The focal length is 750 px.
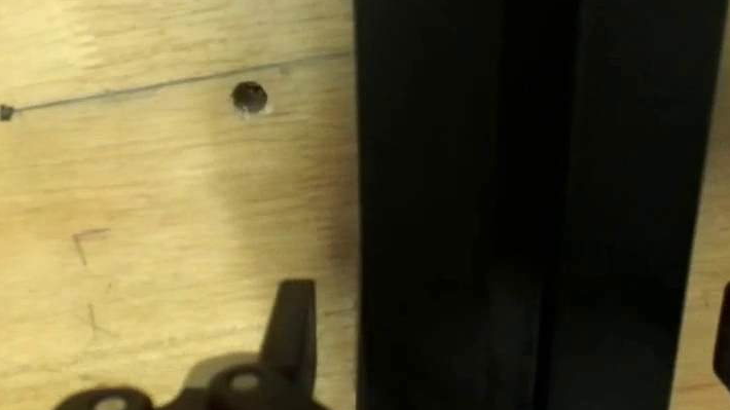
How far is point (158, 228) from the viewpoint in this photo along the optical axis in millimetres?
229

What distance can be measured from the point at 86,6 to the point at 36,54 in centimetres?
2.1

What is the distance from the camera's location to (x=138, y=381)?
24.9 centimetres

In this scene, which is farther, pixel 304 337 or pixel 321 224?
pixel 321 224

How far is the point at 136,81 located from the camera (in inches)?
8.37

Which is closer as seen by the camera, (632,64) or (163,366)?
(632,64)

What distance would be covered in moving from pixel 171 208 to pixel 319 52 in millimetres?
65

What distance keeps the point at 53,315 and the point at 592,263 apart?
0.565ft

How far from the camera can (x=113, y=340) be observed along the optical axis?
24.3 centimetres

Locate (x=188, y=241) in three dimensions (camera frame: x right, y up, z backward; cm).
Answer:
(-5.3, -1.1, -23.0)

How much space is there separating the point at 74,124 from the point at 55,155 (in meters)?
0.012

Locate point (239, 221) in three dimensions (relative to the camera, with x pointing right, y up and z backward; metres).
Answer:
(-0.038, -0.005, -0.227)

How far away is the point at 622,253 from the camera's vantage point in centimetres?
14.9

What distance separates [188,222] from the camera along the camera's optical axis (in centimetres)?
22.8

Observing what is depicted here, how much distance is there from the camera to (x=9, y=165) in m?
0.223

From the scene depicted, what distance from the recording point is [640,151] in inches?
5.55

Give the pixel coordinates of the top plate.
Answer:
(458, 139)

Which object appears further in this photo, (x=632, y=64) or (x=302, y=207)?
(x=302, y=207)
